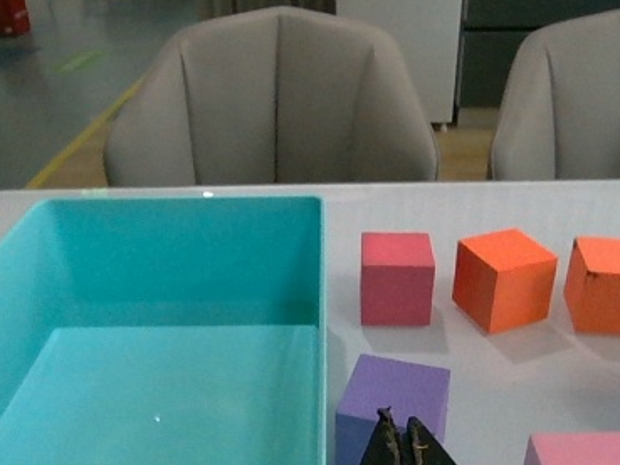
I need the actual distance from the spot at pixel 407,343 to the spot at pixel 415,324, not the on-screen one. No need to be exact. 23 mm
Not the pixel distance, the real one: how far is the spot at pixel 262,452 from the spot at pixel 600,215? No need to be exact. 507 mm
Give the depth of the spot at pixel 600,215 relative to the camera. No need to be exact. 752 mm
